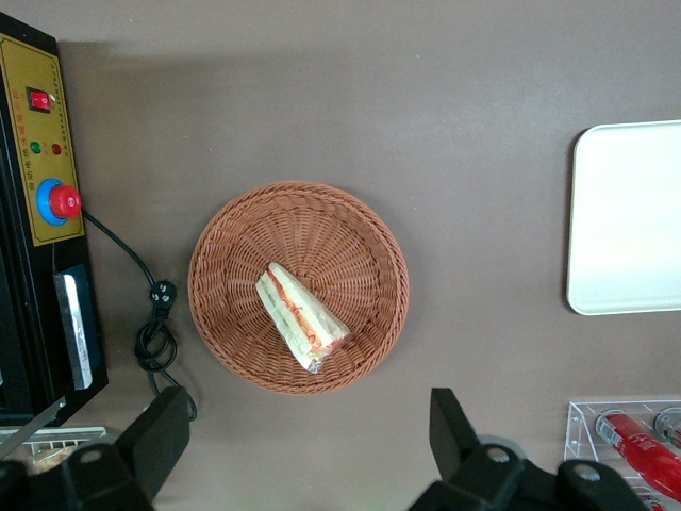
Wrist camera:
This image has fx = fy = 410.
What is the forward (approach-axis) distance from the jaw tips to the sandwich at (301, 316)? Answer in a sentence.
Projected onto the approach axis, the distance from the fingertips to the sandwich at (301, 316) comes to 336 mm.
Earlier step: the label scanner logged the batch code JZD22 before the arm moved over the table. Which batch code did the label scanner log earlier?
The label scanner logged batch code JZD22.
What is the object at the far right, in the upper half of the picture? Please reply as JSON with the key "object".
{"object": "white rectangular tray"}
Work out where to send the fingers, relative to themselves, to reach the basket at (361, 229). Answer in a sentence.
Your fingertips get to the basket at (361, 229) if you move the hand 38 mm right, 29 mm up and 397 mm forward.
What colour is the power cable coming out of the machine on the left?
Black
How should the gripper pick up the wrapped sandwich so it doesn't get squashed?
Gently, across its narrow sides
